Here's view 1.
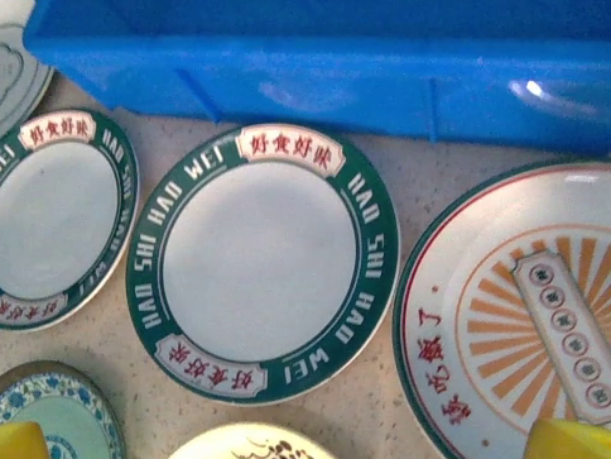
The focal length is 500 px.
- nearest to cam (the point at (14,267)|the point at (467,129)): the point at (467,129)
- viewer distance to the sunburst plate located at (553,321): 0.255 m
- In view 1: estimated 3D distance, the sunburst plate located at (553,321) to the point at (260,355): 0.159 m
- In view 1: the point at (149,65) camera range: 0.287 m
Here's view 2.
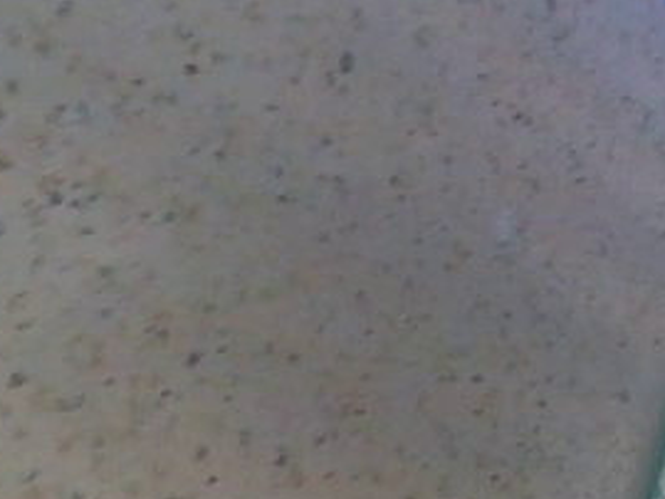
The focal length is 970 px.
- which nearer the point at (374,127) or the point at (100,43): the point at (100,43)
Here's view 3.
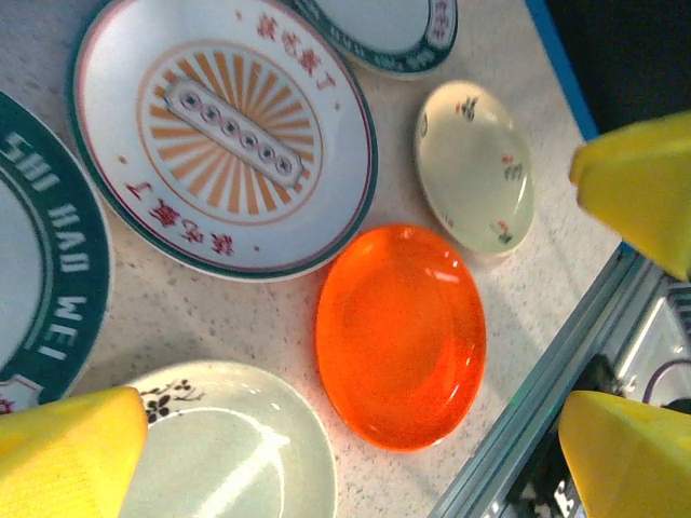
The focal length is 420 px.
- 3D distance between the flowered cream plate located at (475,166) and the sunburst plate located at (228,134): 0.225 m
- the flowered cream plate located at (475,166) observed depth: 0.373 m
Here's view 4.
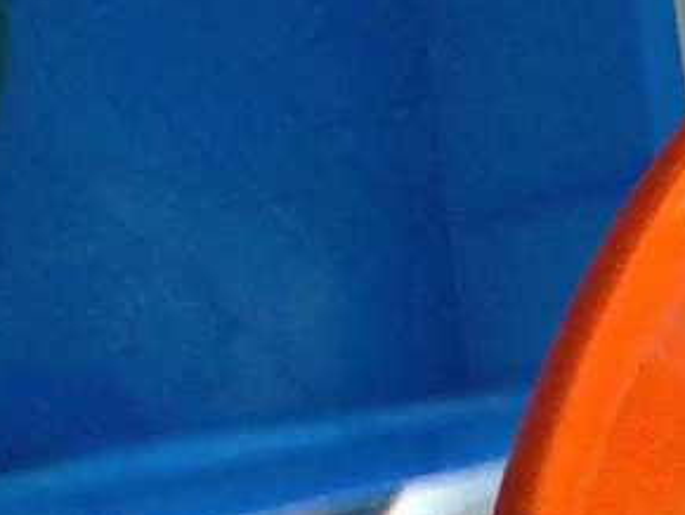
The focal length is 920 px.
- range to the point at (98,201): 0.269 m
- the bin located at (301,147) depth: 0.306 m
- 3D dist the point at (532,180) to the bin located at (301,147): 0.076 m
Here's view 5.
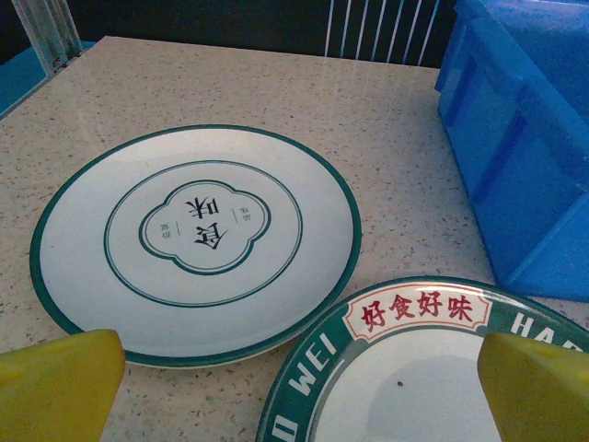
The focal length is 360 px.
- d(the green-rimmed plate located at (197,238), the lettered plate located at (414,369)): 0.136 m
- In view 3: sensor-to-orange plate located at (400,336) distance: 0.296 m
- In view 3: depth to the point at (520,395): 0.366 m
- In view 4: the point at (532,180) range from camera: 0.299 m
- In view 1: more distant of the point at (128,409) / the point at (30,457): the point at (128,409)
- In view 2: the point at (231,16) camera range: 0.203 m
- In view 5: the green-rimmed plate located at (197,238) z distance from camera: 0.213 m
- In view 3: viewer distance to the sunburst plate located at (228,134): 0.244 m
